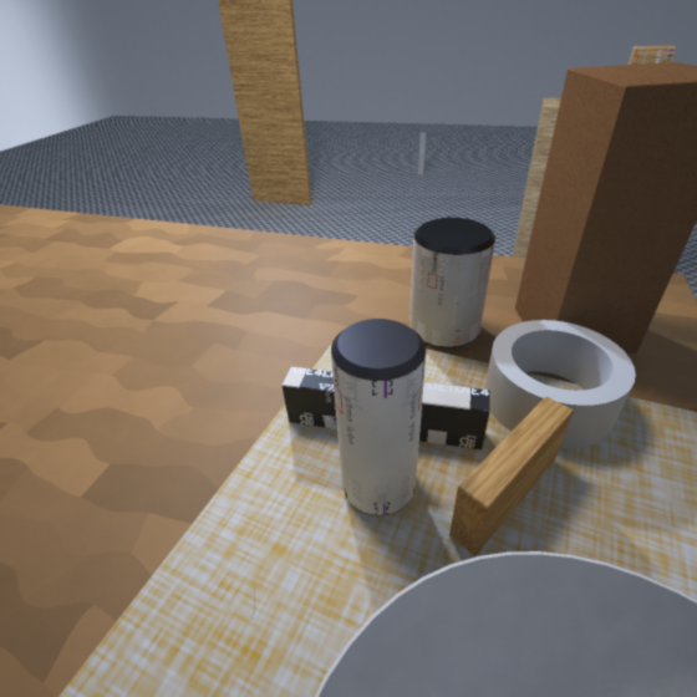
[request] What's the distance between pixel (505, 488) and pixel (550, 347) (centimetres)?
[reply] 18.4 cm
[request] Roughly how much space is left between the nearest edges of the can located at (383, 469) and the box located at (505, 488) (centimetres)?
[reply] 3.3 cm
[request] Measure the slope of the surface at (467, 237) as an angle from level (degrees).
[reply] 0 degrees
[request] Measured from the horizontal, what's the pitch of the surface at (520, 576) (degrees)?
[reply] 81 degrees
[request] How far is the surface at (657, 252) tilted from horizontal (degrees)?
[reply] 90 degrees
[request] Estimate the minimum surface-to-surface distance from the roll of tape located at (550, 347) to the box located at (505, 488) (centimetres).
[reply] 0.5 cm
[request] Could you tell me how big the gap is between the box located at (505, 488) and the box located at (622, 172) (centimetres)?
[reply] 11.5 cm
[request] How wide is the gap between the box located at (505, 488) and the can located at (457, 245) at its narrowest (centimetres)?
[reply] 12.9 cm
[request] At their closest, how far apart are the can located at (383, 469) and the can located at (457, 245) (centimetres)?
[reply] 14.5 cm
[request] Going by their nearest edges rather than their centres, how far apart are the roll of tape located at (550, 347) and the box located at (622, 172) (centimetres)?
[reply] 0.5 cm
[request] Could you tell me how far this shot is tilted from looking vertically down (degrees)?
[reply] 52 degrees
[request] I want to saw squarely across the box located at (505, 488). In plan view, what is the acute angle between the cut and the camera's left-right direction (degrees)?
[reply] 48 degrees
